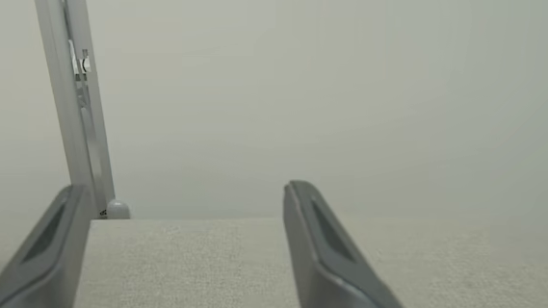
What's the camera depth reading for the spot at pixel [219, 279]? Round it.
It's 0.37 meters away.
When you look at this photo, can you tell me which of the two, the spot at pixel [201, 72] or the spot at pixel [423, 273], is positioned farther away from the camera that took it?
I'd go with the spot at pixel [201, 72].
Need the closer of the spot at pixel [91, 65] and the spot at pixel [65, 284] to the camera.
The spot at pixel [65, 284].
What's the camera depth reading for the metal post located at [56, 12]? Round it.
I'd estimate 0.66 meters.
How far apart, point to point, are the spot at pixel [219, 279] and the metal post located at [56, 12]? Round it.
Around 0.51 meters, point to point.
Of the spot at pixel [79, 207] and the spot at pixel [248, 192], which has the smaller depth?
The spot at pixel [79, 207] is in front.
